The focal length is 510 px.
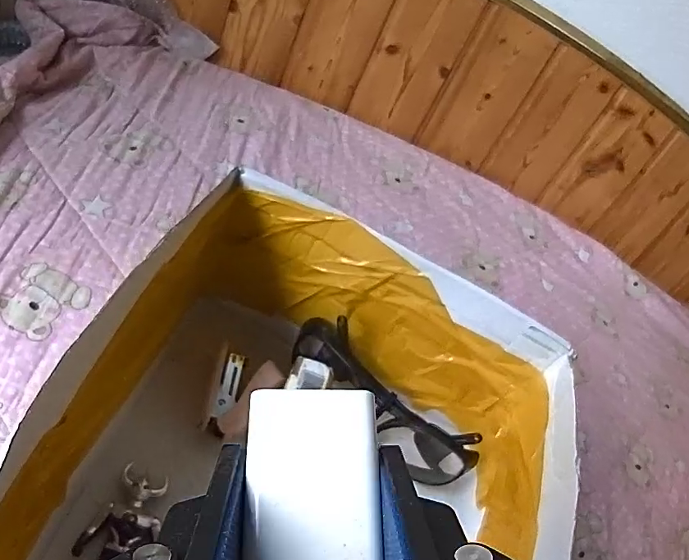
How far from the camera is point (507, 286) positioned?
1.648ft

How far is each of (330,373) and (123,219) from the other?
0.21m

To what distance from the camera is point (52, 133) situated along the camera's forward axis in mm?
401

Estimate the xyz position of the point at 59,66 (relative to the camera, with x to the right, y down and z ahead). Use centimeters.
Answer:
(-30.0, -24.0, 45.1)

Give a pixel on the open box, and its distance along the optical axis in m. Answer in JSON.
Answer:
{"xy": [556, 443], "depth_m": 0.247}

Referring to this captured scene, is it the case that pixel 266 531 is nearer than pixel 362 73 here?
Yes

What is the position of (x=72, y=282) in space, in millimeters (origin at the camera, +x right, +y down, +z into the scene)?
(-189, -2, 318)

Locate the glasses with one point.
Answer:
(396, 418)

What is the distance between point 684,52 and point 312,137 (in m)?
0.46

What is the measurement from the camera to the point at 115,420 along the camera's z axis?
0.25 meters

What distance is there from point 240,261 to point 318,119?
1.026 ft

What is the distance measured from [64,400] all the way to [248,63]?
525mm

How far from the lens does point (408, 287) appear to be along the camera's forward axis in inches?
11.50

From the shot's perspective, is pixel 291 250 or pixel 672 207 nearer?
pixel 291 250

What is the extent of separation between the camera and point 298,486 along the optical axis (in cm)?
10.1

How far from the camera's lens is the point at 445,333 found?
306 millimetres

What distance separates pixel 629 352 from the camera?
52.5cm

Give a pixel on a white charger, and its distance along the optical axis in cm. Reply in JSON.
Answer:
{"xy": [314, 484], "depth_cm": 10.2}

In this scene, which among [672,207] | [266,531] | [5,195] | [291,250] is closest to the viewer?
[266,531]

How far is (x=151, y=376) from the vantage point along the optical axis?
0.943 ft
